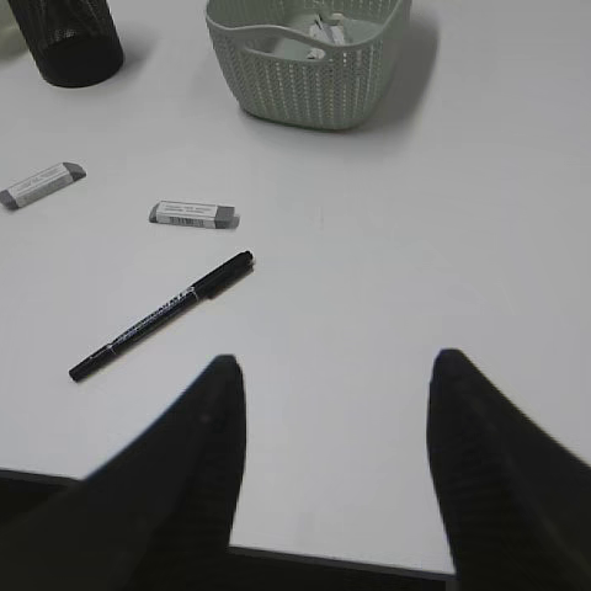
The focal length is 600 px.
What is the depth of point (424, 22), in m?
0.61
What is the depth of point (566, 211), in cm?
45.3
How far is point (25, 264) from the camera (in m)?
0.43
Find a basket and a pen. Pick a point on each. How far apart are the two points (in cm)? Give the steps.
Basket: at (308, 74), depth: about 46.0 cm
Pen: at (161, 315), depth: about 39.1 cm
Gap in the image plane: about 20.0 cm
Depth gap = 46.0 - 39.1 = 6.9 cm
Straight-line distance = sqrt(gap in the image plane^2 + depth gap^2) = sqrt(20.0^2 + 6.9^2) = 21.2 cm
